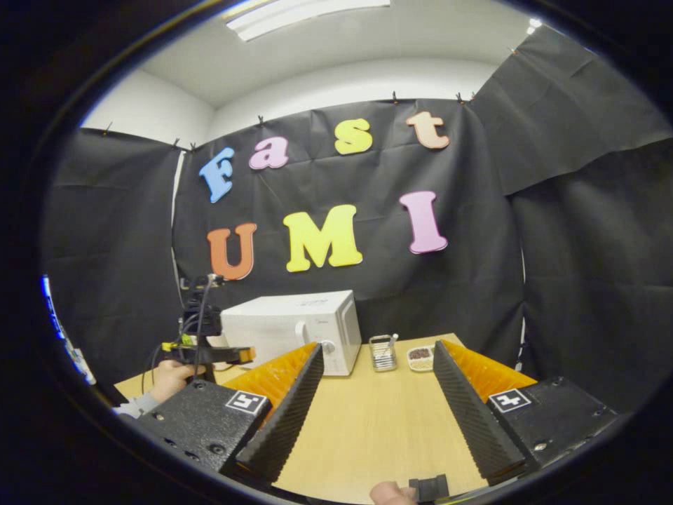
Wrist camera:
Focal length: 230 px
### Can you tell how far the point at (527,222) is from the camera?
69.5cm.

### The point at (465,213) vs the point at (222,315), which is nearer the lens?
The point at (222,315).

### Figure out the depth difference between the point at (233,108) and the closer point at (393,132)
59.8cm.

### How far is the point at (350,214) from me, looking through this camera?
98.7cm.

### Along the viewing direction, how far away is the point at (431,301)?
86.7cm.

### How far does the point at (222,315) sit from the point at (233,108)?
210.6cm.

